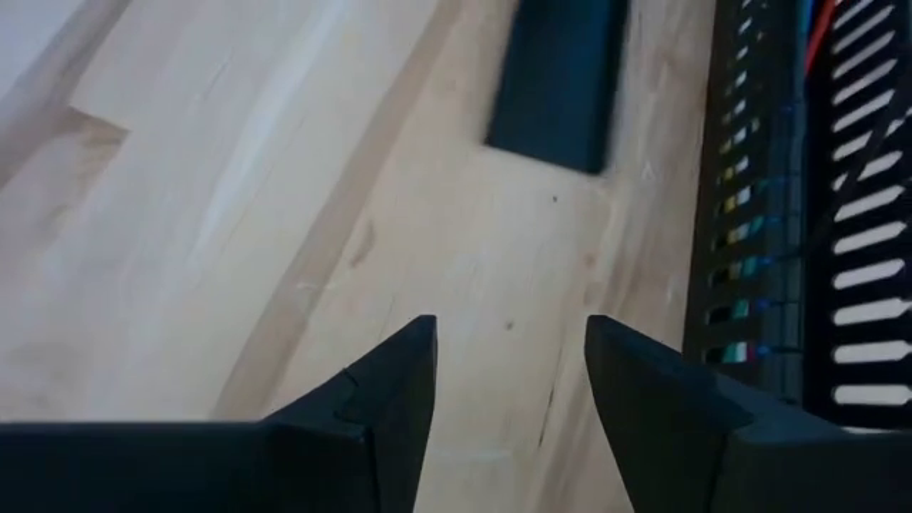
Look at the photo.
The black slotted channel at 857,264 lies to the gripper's right.
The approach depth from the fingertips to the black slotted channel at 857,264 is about 0.061 m.
